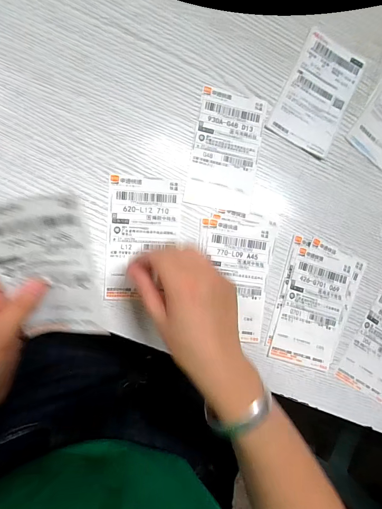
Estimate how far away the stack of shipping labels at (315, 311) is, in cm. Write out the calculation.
Opposite edges: (331, 245), (296, 364)
Real span ~ 14.4 cm
Span in pixels = sqrt((331 - 296)**2 + (364 - 245)**2) = 124 px
Focal length ~ 310 px
Depth = focal length * real span / span in pixels = 310 * 14.4 / 124 = 36.0 cm
